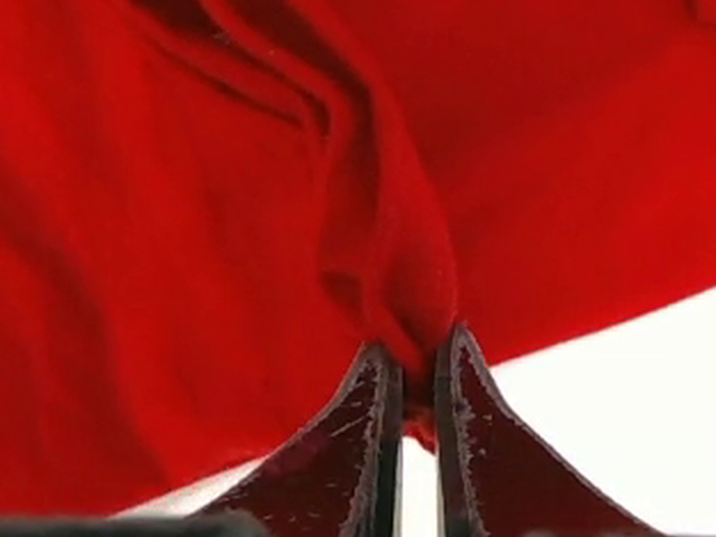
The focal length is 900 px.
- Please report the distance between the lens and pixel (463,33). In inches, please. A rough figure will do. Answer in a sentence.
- Pixel (463,33) appears at a camera distance of 8 inches.
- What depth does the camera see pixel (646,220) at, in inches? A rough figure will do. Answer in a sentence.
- Looking through the camera, pixel (646,220) is about 8 inches away.
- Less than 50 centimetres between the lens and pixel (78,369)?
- yep
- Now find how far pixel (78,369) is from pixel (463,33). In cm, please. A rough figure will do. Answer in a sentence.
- From pixel (463,33) to pixel (78,369) it is 11 centimetres.
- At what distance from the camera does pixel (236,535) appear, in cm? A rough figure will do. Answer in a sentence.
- The estimated depth of pixel (236,535) from the camera is 4 centimetres.
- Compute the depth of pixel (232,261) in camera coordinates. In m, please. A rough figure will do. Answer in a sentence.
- Pixel (232,261) sits 0.18 metres from the camera.
